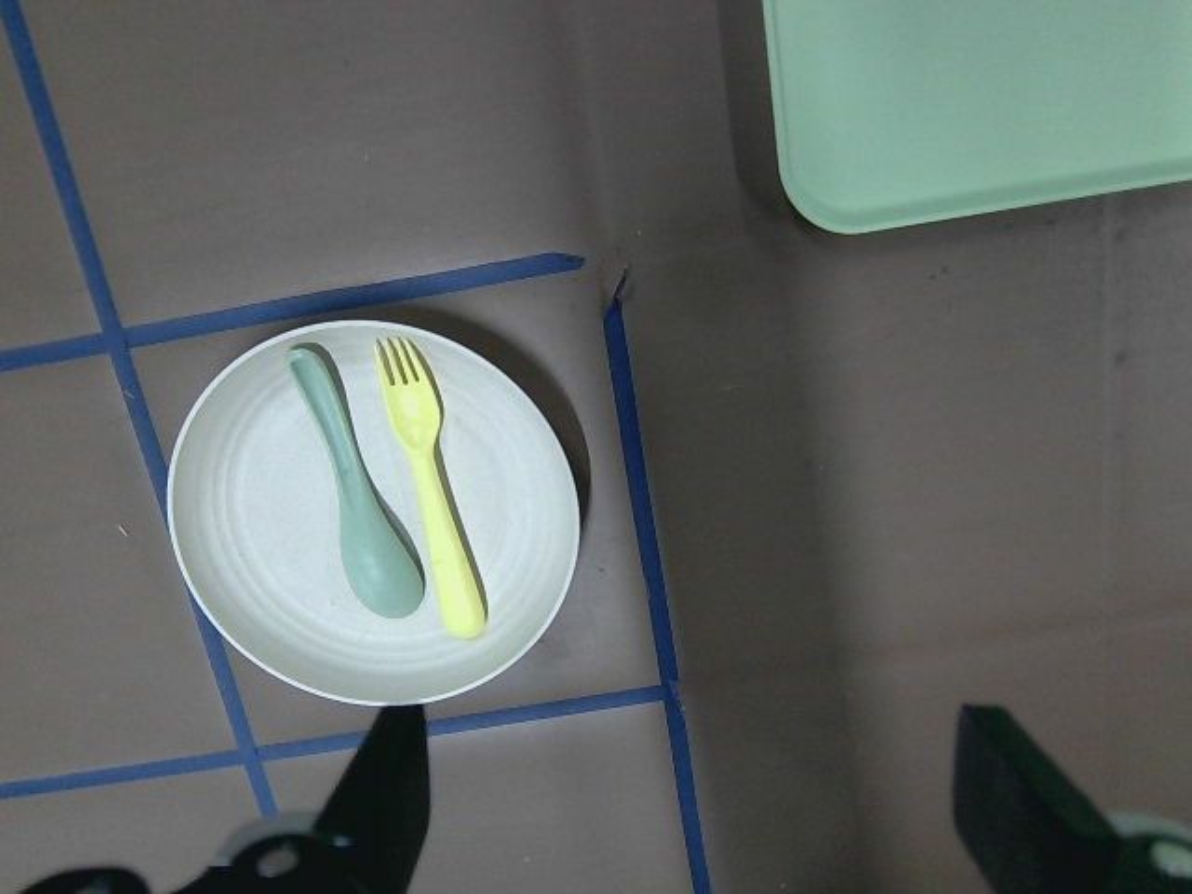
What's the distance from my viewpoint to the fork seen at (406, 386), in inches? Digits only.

16.4

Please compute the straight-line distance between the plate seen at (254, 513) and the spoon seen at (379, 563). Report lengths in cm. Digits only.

6.9

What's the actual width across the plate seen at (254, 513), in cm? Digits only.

19.8

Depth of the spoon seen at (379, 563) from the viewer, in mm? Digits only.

445

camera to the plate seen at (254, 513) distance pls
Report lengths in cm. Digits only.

44.4

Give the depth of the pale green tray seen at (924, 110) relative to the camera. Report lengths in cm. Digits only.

39.3

